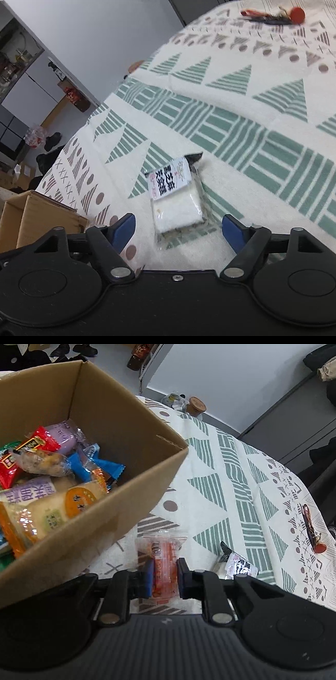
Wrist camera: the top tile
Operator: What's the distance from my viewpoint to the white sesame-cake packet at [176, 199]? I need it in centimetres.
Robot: 16.6 centimetres
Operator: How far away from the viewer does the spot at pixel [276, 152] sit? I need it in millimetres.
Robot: 153 millimetres
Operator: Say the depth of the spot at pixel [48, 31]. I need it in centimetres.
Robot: 75.8 centimetres
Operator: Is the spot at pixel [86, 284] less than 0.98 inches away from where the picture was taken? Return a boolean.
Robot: False
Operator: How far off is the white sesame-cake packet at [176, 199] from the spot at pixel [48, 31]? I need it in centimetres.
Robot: 126.3 centimetres
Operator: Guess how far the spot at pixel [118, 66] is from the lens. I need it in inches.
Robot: 45.9 inches
